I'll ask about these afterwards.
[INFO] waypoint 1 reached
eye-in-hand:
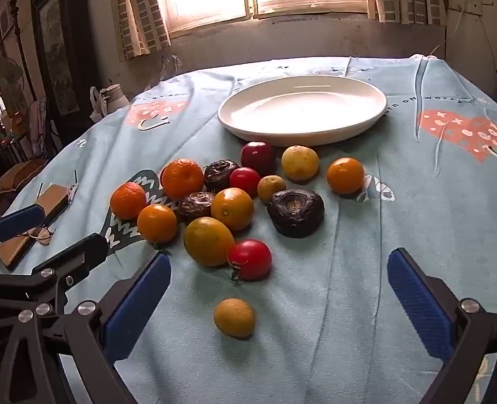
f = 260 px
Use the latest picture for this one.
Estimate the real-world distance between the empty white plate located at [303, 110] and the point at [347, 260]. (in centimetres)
28.6 cm
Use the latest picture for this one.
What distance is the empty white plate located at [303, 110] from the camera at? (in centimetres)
39.5 cm
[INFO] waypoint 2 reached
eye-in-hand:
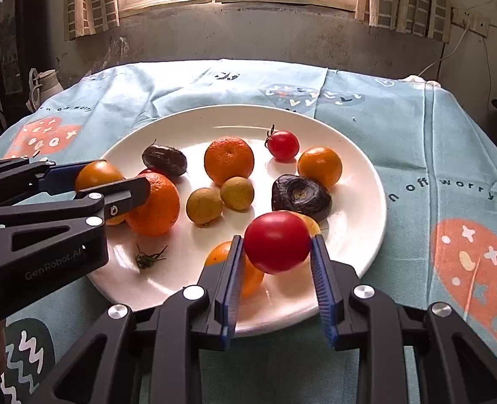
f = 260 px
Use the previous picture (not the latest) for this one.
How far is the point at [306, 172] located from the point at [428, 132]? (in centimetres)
18.4 cm
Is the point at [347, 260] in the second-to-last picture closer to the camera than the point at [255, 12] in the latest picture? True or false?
True
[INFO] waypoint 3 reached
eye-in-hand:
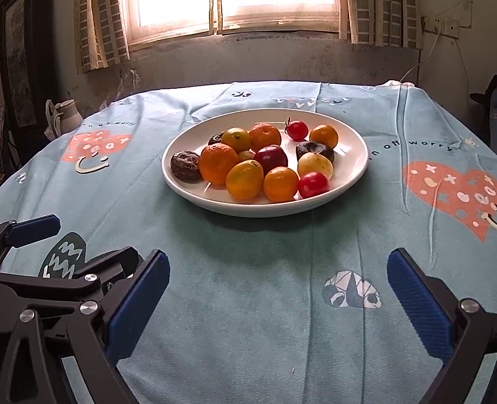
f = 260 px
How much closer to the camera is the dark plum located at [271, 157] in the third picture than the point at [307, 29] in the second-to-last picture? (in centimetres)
52.6 cm
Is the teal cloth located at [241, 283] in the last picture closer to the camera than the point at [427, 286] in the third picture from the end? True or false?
False
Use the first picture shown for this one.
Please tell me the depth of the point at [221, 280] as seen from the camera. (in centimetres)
19.7 cm
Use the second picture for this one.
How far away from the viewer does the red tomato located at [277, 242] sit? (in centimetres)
11.2 cm
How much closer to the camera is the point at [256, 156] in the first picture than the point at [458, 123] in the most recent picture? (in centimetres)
11.5 cm
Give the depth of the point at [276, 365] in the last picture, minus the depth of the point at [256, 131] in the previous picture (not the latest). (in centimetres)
-13.9 cm
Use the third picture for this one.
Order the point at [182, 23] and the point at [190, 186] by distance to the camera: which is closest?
The point at [190, 186]
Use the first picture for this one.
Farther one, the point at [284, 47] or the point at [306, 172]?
The point at [284, 47]
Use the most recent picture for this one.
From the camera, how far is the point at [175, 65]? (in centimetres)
110.7 cm
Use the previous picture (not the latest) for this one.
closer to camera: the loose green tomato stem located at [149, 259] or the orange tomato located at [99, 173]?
The orange tomato
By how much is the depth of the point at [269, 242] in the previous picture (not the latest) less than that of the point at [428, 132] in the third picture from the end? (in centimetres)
15.9 cm
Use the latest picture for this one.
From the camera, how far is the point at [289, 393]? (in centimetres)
12.9 cm
